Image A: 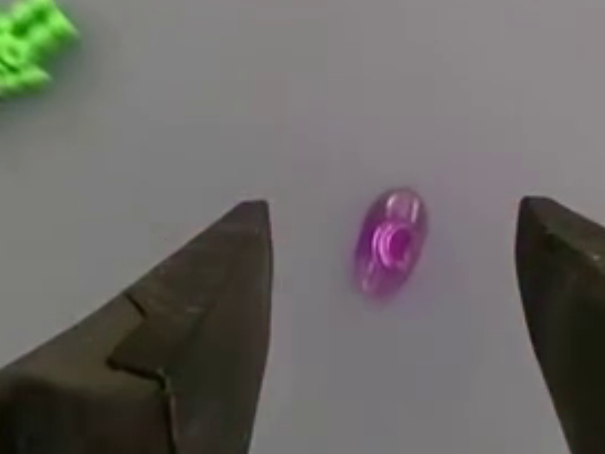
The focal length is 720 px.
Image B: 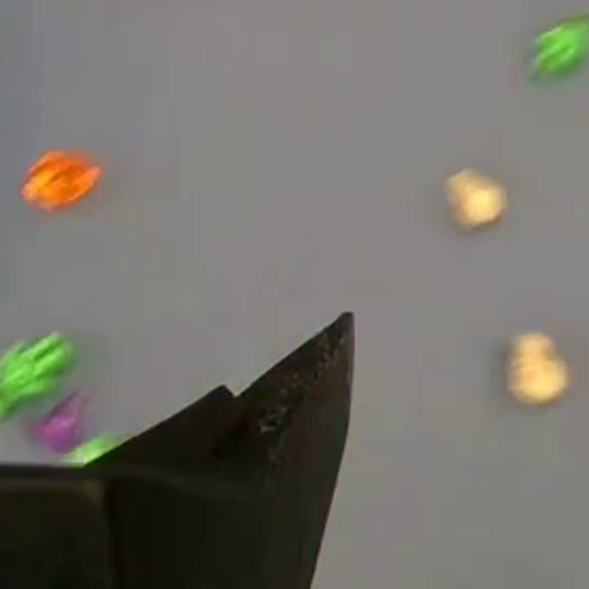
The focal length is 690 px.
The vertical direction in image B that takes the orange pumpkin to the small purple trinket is down.
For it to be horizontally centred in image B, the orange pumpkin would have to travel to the right.
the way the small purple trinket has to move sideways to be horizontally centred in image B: right.
